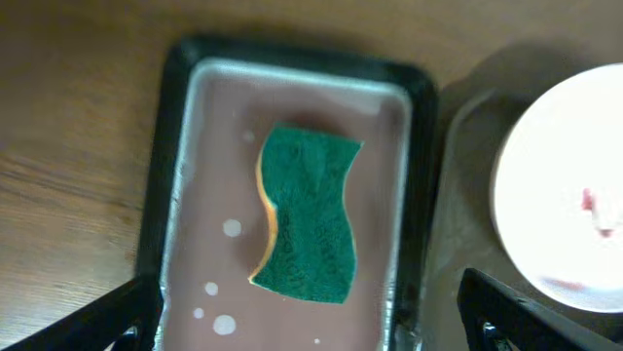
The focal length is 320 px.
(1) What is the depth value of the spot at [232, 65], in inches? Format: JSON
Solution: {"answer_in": 9.4}
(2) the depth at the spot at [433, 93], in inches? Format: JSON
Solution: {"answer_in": 9.6}
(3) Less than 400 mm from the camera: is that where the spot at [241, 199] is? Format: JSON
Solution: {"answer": true}
